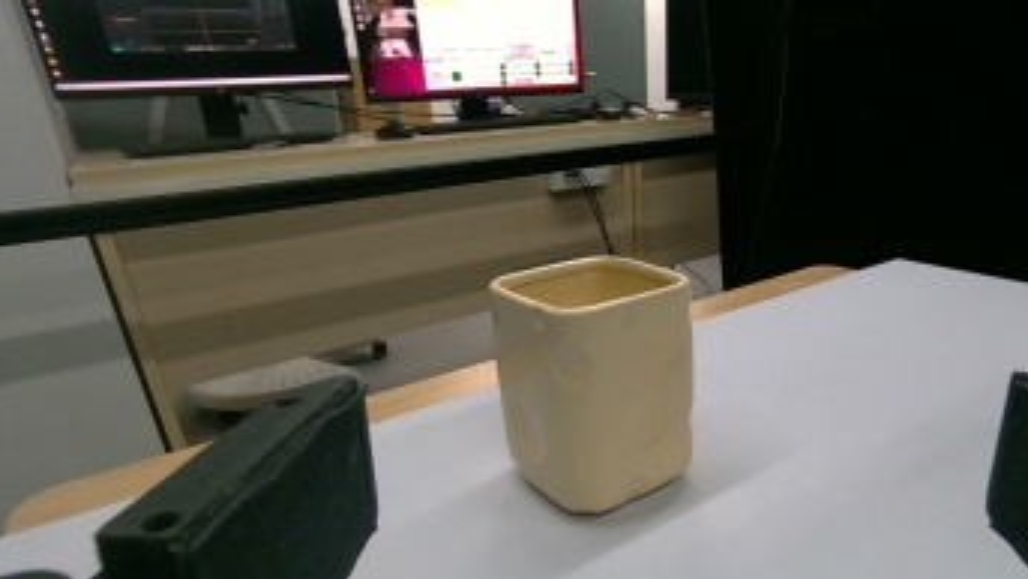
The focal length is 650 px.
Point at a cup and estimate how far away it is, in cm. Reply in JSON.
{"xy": [594, 376], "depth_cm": 28.4}
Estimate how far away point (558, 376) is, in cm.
28.5
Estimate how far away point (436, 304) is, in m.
1.562
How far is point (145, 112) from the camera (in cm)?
175.2
